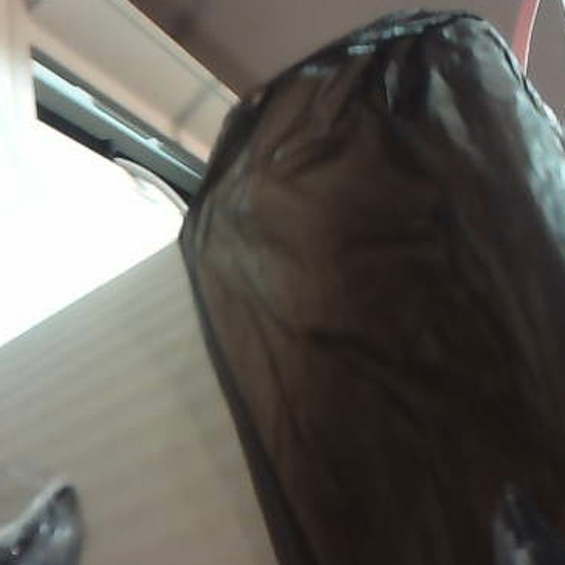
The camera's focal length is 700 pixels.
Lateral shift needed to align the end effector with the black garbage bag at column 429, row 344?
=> 24 millimetres right.
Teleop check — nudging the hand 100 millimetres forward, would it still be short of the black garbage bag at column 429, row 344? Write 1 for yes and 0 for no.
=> 0
